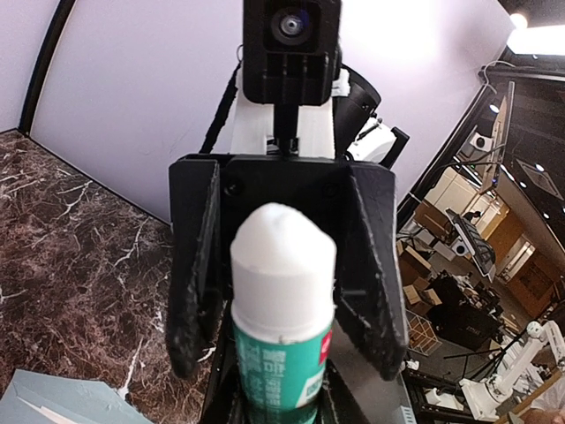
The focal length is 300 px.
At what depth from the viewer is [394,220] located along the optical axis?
0.10 metres

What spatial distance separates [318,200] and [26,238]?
520mm

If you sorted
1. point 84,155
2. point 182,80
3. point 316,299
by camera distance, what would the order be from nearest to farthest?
point 316,299 → point 182,80 → point 84,155

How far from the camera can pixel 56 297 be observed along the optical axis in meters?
0.36

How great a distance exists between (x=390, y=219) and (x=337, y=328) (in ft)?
2.24

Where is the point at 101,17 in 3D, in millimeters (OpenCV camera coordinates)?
(-420, -476, 545)

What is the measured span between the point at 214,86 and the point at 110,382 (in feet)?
1.95

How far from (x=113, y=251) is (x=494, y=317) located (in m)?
4.00

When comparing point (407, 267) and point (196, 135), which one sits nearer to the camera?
point (196, 135)

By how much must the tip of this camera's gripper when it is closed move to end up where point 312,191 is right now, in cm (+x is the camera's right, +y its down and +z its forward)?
(1.4, -6.3, 3.7)

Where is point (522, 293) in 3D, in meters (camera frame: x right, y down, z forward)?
(4.168, 1.354, 3.806)

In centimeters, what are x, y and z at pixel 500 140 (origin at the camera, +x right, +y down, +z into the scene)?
(44.9, -14.4, 47.8)

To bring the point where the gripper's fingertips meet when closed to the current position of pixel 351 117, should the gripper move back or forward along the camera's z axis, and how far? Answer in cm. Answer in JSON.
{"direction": "forward", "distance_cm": 11.3}

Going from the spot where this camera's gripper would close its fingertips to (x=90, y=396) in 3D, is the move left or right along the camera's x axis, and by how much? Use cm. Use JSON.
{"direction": "left", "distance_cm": 21.7}

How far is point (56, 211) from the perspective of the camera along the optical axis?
490 millimetres

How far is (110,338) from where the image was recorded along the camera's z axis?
14.58 inches

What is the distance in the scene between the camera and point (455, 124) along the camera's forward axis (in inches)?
24.76

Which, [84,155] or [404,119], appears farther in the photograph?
[84,155]

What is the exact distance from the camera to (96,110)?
0.64m

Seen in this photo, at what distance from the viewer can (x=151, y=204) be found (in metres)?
0.74

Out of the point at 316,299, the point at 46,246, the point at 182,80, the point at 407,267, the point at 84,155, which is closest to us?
the point at 316,299

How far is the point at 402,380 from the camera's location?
65.2cm

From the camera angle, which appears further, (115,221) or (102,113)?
(102,113)

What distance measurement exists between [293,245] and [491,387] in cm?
99.6

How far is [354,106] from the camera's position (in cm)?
20.0

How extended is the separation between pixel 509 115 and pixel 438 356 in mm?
2907

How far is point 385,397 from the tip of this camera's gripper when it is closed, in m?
0.65
